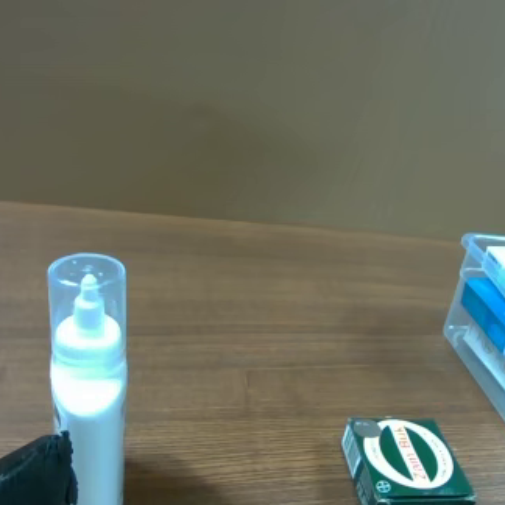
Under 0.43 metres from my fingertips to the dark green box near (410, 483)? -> Yes
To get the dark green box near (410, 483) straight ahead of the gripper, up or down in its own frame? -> Down
